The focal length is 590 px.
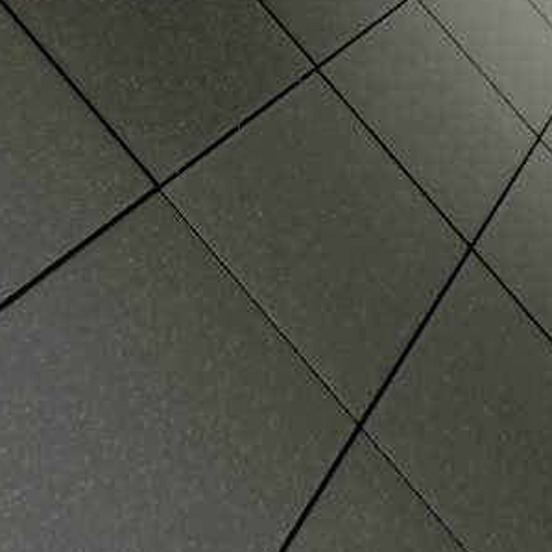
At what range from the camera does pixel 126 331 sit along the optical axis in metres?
0.85

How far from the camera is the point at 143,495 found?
0.80 m

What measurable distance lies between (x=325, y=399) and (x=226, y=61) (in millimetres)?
635

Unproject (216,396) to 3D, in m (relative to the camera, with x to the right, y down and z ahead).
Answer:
(-0.09, 0.17, 0.90)

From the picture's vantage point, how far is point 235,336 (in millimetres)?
939

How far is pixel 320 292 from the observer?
105 cm

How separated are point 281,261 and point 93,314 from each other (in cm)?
34

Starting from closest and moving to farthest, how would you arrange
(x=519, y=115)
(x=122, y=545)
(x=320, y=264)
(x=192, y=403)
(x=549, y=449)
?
(x=122, y=545) < (x=192, y=403) < (x=320, y=264) < (x=549, y=449) < (x=519, y=115)

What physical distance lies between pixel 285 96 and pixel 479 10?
33.8 inches

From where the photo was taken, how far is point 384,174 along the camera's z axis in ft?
4.04

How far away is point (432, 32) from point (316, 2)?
14.7 inches

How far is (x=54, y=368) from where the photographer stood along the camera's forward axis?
0.78m

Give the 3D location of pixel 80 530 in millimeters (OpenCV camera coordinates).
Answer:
(-240, 301, 752)

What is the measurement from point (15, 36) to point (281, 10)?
589 mm

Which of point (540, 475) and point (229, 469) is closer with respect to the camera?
point (229, 469)

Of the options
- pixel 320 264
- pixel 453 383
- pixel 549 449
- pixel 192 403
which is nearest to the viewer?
pixel 192 403

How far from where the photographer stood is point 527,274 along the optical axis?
138 cm

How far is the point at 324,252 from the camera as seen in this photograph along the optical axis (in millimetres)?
1083

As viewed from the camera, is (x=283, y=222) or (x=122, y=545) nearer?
(x=122, y=545)

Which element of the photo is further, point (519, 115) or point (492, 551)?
point (519, 115)

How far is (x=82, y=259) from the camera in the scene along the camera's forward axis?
0.84m

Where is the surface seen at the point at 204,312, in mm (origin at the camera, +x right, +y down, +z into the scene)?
(-114, 51, 920)

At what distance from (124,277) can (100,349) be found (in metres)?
0.11
